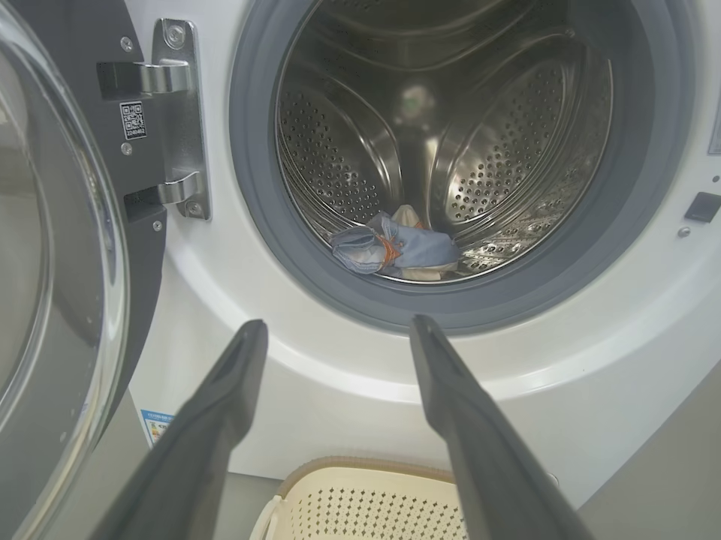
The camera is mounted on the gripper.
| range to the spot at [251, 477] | 49.4 cm |
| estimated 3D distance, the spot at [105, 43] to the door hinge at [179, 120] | 7.2 cm |
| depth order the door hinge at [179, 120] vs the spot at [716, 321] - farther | The spot at [716, 321] |
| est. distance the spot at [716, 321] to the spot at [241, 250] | 41.4 cm |
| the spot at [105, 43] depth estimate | 17.6 cm |
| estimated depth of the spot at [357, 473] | 41.2 cm |
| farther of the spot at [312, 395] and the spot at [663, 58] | The spot at [312, 395] |
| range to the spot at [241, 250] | 32.0 cm |
